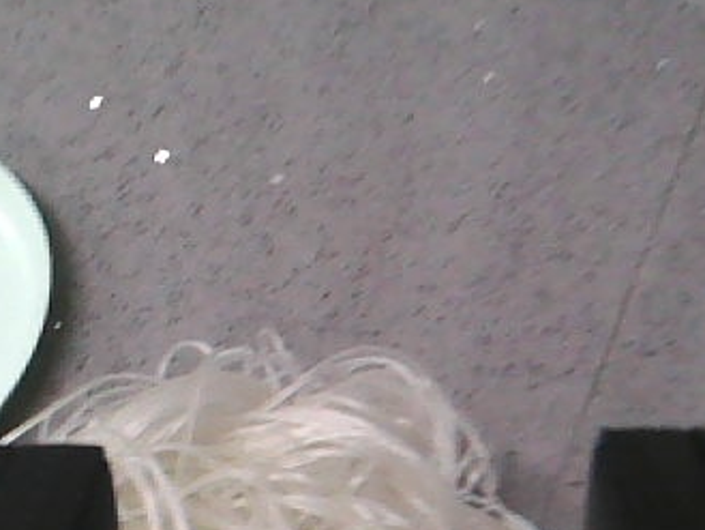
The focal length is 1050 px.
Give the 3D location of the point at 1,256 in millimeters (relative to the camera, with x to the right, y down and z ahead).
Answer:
(-141, -4, 423)

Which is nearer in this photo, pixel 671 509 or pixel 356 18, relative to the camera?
pixel 671 509

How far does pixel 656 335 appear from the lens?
421mm

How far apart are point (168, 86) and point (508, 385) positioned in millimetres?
209

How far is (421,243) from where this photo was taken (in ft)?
1.447

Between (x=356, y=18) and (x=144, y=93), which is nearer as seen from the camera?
(x=144, y=93)

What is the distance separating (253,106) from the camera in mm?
481

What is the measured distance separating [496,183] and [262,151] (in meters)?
0.104

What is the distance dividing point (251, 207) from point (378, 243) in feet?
0.185

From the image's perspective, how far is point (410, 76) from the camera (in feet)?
1.625

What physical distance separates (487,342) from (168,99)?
0.185 meters

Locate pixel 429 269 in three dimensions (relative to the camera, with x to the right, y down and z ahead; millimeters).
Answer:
(32, 2, 434)

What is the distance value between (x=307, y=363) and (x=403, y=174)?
10.3 centimetres

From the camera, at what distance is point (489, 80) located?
0.495 m

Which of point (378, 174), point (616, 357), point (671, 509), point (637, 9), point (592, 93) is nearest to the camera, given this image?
point (671, 509)

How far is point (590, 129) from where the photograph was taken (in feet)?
1.576

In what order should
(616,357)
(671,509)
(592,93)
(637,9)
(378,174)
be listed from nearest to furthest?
(671,509) < (616,357) < (378,174) < (592,93) < (637,9)

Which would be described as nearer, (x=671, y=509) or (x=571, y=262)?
(x=671, y=509)

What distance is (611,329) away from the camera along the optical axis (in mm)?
422

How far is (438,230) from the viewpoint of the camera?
1.462 ft

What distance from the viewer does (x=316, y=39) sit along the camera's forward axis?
507mm

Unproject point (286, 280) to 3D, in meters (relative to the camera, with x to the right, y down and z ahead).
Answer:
(-0.027, 0.006, 0.428)

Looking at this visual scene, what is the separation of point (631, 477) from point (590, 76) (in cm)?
42.5
